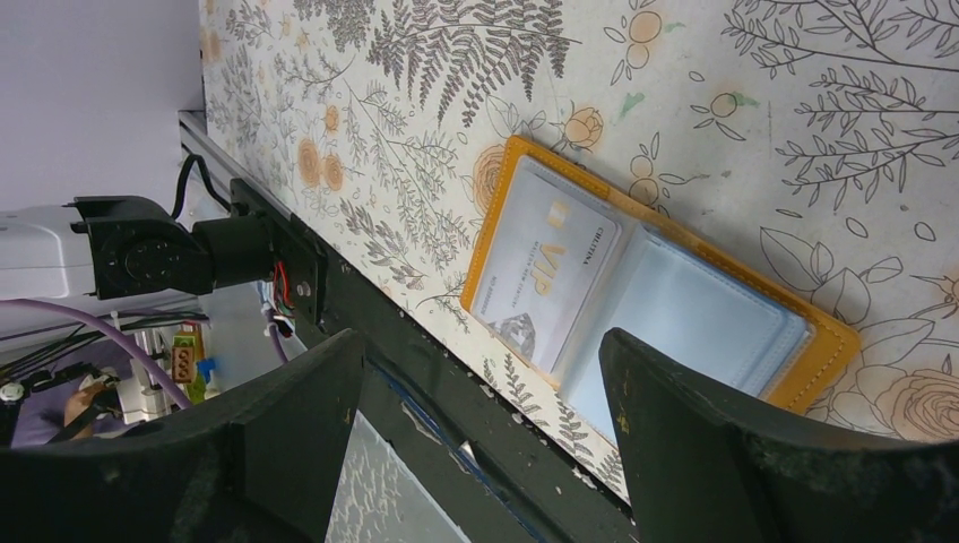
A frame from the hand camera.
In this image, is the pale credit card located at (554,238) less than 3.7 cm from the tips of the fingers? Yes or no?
no
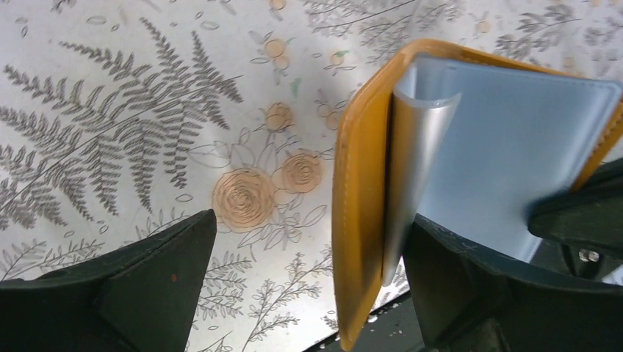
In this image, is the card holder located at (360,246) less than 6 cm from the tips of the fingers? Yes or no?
yes
